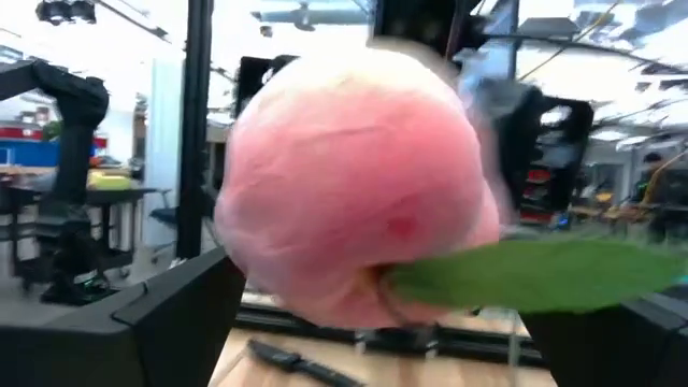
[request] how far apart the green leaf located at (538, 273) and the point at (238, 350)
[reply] 21.0 inches.
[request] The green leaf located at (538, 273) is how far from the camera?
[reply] 2.9 inches.
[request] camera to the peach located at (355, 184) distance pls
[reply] 2.8 inches.
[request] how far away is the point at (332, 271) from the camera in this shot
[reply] 3.1 inches.
